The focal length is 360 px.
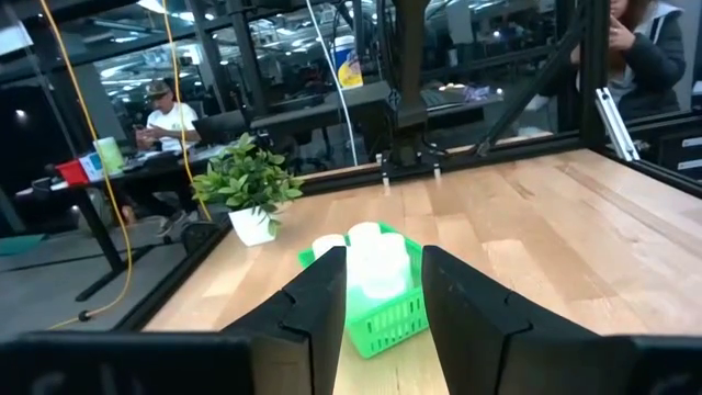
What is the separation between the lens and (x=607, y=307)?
0.316m

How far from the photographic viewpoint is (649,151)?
27.08 inches

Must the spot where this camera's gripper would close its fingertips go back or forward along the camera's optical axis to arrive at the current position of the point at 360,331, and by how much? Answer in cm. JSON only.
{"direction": "forward", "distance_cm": 19.3}

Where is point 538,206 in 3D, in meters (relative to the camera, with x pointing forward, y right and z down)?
(0.523, 0.272, 0.008)

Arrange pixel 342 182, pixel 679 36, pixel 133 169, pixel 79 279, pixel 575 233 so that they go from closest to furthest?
1. pixel 575 233
2. pixel 342 182
3. pixel 679 36
4. pixel 133 169
5. pixel 79 279

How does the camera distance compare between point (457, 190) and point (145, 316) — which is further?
point (457, 190)

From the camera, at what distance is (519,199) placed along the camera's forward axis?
561mm

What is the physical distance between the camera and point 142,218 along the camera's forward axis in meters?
3.612

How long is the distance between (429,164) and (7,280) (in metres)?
4.465

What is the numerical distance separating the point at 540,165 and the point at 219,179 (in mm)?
584

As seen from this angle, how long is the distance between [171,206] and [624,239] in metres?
3.788

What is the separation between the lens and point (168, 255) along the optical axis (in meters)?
3.147

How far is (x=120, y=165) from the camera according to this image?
2.303 metres

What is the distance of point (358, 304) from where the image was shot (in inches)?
13.08

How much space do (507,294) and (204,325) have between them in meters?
0.430

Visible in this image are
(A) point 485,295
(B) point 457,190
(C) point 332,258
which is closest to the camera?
(A) point 485,295

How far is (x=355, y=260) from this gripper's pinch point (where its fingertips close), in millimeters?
240

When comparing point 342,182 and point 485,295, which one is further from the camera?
point 342,182

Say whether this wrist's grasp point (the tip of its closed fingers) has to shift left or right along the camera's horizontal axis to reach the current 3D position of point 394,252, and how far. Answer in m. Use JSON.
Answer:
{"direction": "right", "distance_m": 0.028}

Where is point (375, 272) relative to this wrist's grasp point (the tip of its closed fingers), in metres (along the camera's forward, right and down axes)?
(0.217, 0.009, 0.046)

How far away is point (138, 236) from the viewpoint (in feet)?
11.726

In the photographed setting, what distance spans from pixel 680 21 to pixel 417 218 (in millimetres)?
1434

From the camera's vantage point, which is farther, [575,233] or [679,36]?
[679,36]

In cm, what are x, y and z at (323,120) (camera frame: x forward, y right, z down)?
(118.6, -10.4, -27.1)

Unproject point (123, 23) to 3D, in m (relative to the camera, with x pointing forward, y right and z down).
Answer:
(3.269, -2.151, -1.655)

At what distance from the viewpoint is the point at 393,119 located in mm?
702

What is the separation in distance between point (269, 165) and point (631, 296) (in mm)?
518
